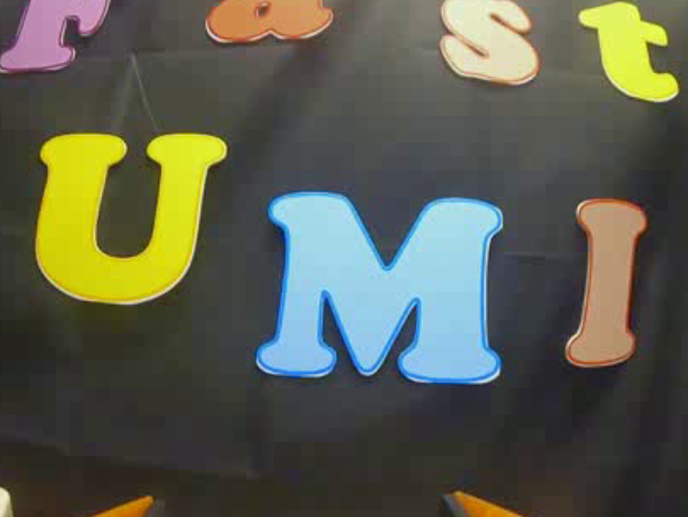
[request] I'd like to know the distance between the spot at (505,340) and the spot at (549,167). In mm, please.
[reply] 320 mm
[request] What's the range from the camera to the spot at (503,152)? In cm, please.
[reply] 83.0 cm
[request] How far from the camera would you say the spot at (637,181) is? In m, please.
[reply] 0.840 m
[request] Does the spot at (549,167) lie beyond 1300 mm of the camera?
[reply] nope
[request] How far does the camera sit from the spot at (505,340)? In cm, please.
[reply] 77.2 cm
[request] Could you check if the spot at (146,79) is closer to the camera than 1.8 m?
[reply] yep
